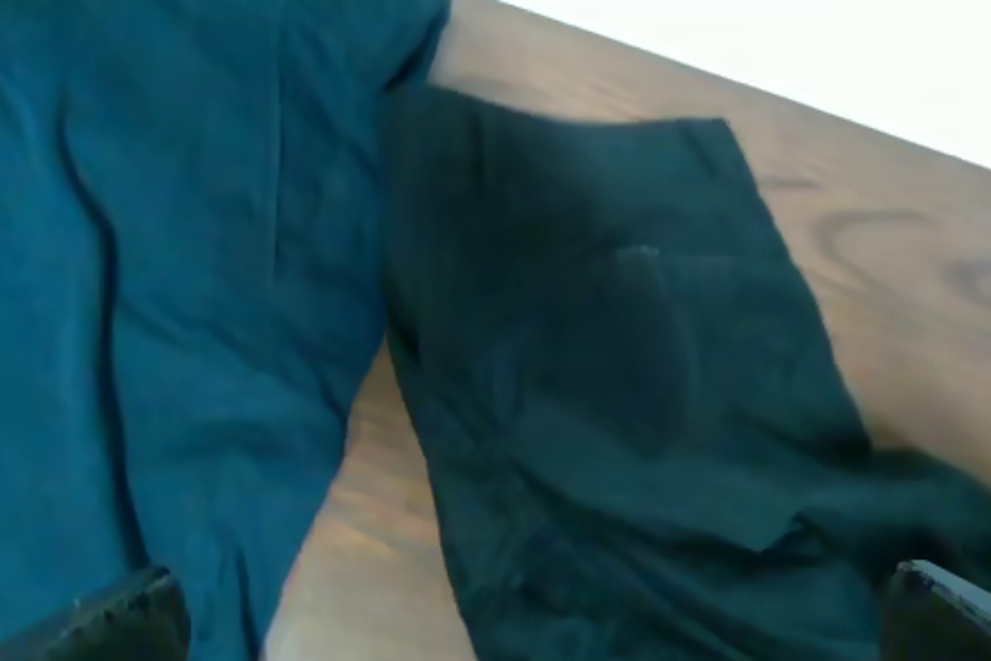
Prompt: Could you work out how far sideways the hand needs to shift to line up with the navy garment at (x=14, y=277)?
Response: Left 0.199 m

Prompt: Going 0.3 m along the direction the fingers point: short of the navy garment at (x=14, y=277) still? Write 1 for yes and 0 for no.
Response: 0

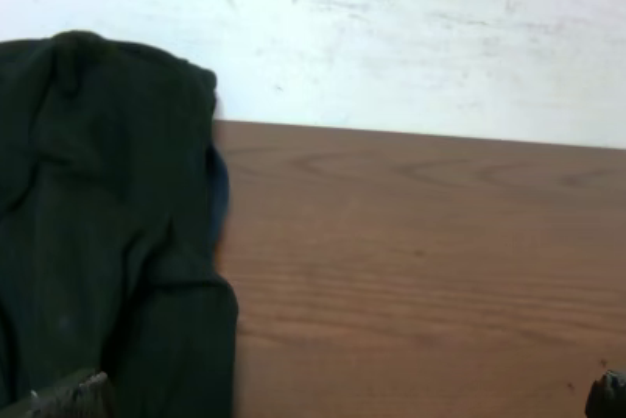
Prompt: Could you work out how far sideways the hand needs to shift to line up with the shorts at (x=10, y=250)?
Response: Left 0.189 m

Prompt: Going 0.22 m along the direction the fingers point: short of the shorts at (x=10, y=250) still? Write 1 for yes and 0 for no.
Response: 0

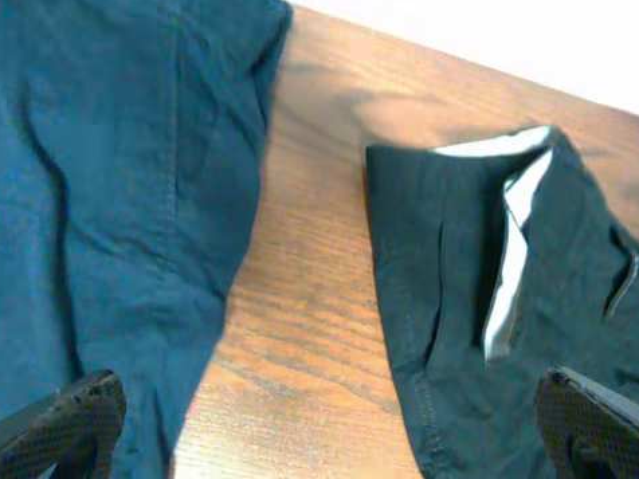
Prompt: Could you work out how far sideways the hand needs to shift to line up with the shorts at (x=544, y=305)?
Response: Right 0.185 m

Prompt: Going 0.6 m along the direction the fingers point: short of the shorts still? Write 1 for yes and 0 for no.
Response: 0

